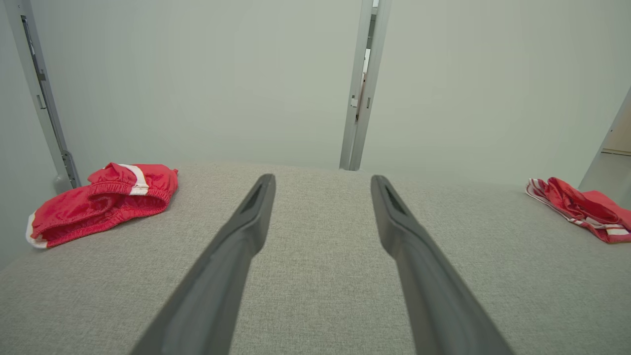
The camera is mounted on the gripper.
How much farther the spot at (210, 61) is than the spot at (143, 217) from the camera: 15.7 in.
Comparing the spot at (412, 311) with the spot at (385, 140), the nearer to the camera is the spot at (412, 311).
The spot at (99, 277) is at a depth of 9.8 in.
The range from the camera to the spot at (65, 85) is 29.6 in.
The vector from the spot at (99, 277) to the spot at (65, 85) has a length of 34.2 in.
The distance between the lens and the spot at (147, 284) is 9.7 in.
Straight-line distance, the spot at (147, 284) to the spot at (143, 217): 5.1 in.
